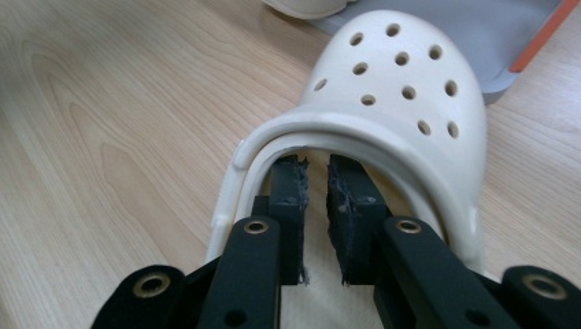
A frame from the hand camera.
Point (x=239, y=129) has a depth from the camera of 214 millimeters.
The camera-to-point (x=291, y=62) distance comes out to 238 millimeters.
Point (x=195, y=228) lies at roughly 184 millimeters from the camera.
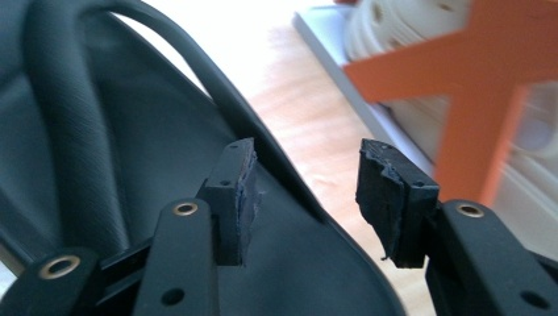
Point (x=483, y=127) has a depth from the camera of 140 millimeters.
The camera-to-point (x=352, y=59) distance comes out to 226 millimeters.
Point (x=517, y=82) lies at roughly 123 millimeters from the camera.
